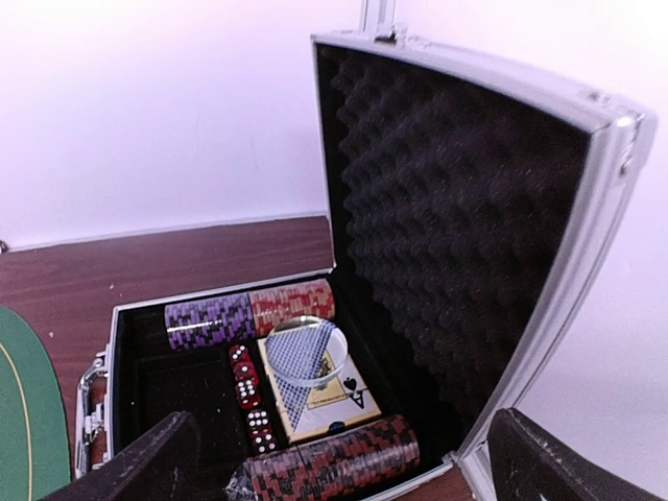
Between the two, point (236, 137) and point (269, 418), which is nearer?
point (269, 418)

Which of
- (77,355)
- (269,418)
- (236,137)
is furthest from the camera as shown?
(236,137)

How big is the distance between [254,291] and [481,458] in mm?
221

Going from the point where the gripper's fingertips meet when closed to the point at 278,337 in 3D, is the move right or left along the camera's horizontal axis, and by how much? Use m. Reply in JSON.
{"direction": "left", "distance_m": 0.049}

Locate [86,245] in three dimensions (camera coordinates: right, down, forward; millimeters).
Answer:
(-325, -3, 375)

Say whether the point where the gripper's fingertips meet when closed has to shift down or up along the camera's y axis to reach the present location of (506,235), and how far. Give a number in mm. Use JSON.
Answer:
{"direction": "up", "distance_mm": 59}

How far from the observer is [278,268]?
381 mm

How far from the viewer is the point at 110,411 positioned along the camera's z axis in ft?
0.608

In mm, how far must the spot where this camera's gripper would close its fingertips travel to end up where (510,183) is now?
97

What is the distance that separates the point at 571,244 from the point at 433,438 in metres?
0.166

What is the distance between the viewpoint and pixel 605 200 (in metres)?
0.071

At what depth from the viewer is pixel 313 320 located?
0.278m

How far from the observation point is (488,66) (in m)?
0.094

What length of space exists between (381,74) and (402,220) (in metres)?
0.081

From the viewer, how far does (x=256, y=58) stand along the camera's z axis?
13.84 inches

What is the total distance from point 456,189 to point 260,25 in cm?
31.9

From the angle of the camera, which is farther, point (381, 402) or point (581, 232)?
point (381, 402)

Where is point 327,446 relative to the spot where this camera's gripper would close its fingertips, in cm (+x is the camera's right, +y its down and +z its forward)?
(-0.9, 6.1, 9.3)

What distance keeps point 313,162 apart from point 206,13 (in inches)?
9.04

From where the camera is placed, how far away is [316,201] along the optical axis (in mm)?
484

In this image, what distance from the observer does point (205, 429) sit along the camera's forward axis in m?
0.210

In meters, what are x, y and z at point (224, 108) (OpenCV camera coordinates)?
(-0.132, -0.162, 0.375)

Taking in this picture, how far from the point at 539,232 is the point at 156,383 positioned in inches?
10.29

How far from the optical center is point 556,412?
18.7 centimetres

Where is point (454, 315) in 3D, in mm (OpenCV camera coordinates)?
(60, 35, 175)

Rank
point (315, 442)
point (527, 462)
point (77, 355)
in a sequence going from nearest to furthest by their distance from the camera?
point (527, 462)
point (315, 442)
point (77, 355)

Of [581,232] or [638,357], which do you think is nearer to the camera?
[581,232]
